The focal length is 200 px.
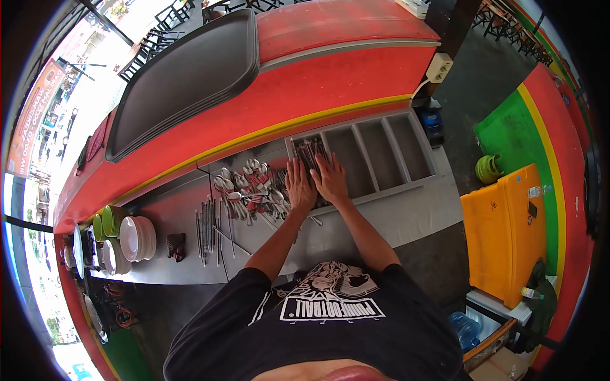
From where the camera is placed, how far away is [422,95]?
59.4cm

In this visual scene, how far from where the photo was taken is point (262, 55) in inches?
14.26

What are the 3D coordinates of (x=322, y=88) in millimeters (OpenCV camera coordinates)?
(56, -298, 508)

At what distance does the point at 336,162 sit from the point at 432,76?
44.3 centimetres

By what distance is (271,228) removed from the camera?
71.0 cm

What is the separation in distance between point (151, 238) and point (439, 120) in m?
1.383

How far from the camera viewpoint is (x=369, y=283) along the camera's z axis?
377 millimetres

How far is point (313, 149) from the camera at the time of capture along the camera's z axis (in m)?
0.646

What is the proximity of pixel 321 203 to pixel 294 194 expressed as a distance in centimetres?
9.1

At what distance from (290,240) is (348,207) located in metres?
0.179

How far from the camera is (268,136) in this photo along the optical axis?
2.167ft

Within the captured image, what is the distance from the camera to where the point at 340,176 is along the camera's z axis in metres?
0.590

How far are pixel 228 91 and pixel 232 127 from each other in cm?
31.8

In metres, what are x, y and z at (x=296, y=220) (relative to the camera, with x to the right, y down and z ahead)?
(-0.017, 0.081, 0.526)

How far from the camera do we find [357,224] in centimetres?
49.8

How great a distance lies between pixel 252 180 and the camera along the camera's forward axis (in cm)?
69.8

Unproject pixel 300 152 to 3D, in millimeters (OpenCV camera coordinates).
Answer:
(-7, -128, 646)
